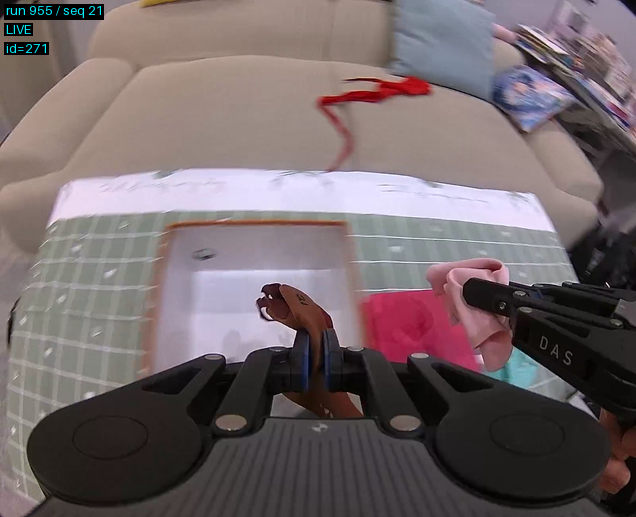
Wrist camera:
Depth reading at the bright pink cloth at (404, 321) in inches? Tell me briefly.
Approximately 11.1 inches.

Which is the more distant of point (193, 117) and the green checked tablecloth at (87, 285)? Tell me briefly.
Probably point (193, 117).

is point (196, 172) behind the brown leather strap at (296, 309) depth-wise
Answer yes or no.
Yes.

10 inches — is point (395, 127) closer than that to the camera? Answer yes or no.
No.

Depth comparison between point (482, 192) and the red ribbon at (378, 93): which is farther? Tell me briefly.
It would be the red ribbon at (378, 93).

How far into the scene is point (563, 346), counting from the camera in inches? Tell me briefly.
Estimated at 3.1 inches.

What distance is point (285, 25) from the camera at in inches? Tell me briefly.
Maybe 31.1 inches.

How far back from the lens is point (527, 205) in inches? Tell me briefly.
About 24.0 inches from the camera.

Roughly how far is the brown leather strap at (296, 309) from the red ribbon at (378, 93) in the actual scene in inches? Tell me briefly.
The distance is about 29.5 inches.

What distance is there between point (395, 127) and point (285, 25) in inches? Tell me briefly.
It comes to 23.7 inches.

